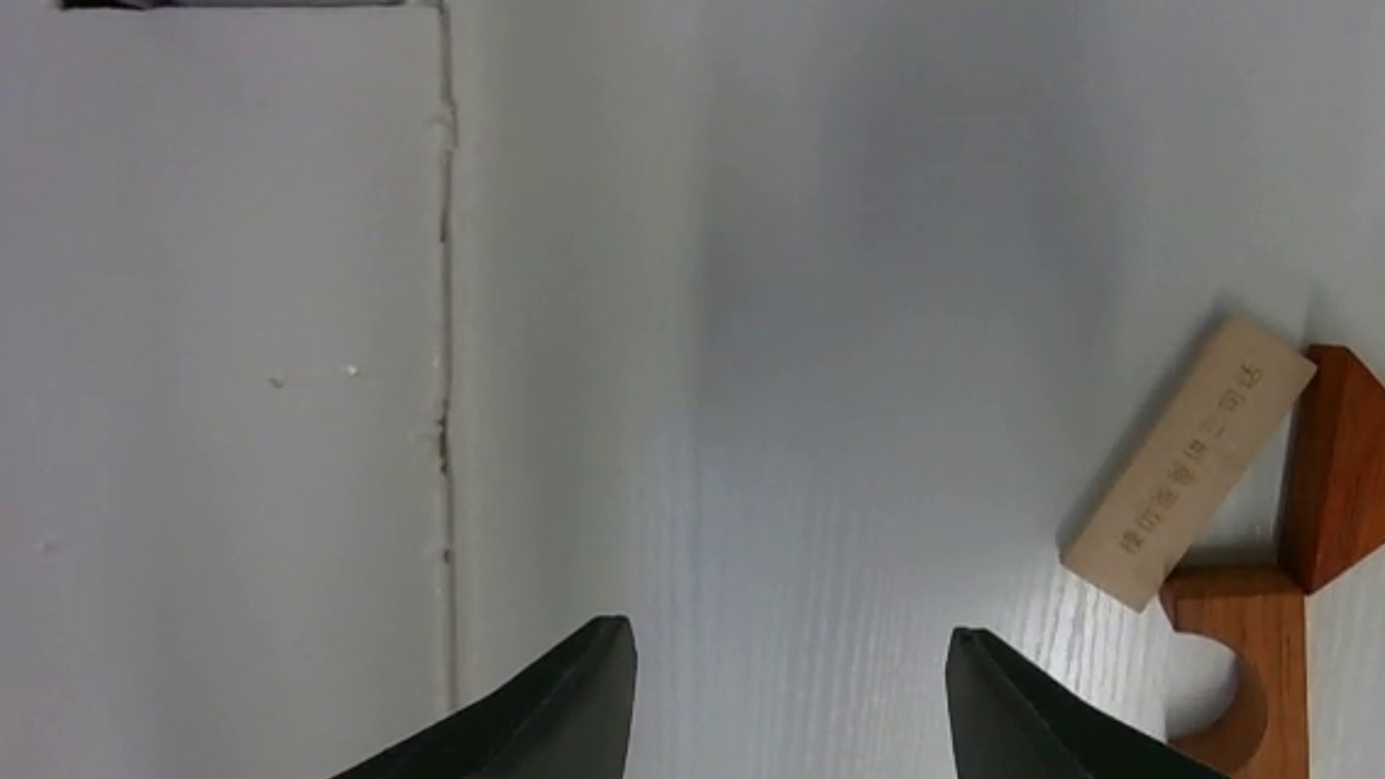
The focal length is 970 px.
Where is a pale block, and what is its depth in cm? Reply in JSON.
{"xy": [1246, 377], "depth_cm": 23.2}
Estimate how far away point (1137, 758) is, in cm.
9.2
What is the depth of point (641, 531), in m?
0.284
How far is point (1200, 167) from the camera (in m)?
0.234
